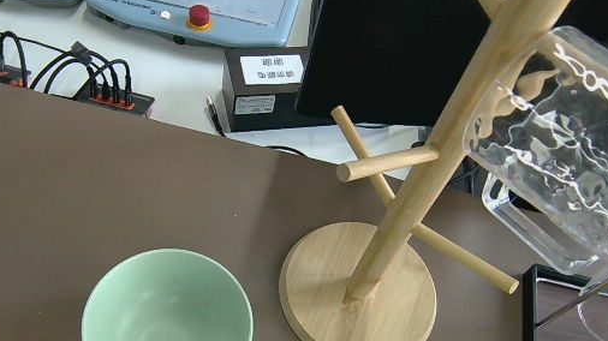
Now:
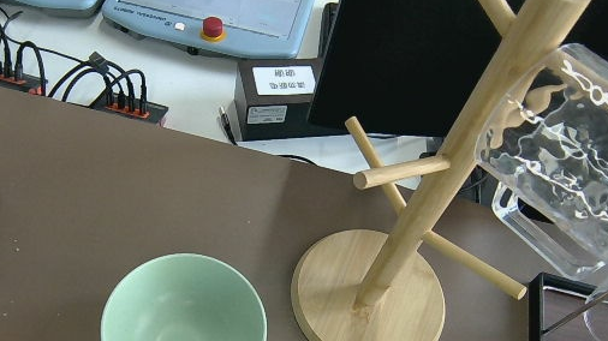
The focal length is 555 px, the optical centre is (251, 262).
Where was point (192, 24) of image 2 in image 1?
[178, 12]
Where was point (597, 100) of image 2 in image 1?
[591, 85]
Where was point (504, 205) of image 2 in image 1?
[494, 197]
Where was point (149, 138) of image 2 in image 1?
[134, 130]
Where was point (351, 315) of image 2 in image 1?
[340, 309]
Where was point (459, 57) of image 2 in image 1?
[449, 43]
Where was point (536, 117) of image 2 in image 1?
[527, 104]
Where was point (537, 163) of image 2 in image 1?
[528, 153]
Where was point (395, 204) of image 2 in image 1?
[384, 196]
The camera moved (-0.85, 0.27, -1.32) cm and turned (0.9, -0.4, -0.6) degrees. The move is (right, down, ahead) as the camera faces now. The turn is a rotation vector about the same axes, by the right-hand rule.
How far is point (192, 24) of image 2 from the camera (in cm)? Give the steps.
In image 1: (178, 12)
Lens distortion: small
Corrected for the turn = (178, 12) rotated by (-0.9, 0.4, 0.6) degrees = (185, 22)
Parallax in x = 185 - 192 = -7 px, too small to triangulate
Depth ≈ 81.4 cm
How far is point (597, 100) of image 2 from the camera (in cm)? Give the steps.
In image 1: (591, 85)
Lens distortion: small
Corrected for the turn = (591, 85) rotated by (-0.9, 0.4, 0.6) degrees = (596, 97)
Parallax in y = 97 - 100 = -3 px, too small to triangulate
Depth ≈ 25.7 cm
